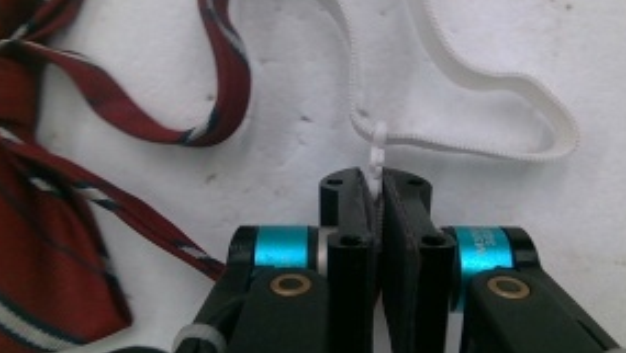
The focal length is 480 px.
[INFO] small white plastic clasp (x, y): column 376, row 158
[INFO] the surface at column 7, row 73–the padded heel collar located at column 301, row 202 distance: No padded heel collar visible
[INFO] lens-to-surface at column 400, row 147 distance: 0.11 metres
